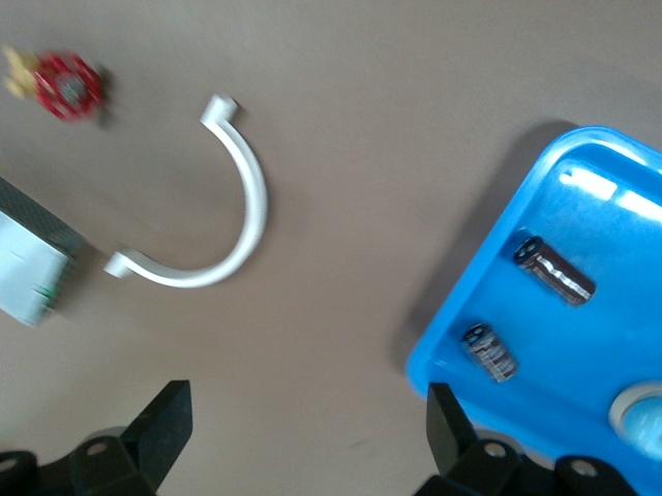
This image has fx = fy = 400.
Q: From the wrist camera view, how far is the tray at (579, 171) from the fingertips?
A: Roughly 28.4 centimeters
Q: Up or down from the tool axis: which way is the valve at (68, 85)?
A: Up
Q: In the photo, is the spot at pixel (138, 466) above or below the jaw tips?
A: Below
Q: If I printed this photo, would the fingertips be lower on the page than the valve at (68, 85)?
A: Yes
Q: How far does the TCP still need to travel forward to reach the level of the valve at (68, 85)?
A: Roughly 16.6 centimeters
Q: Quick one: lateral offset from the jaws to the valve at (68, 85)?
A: 20.0 centimeters left
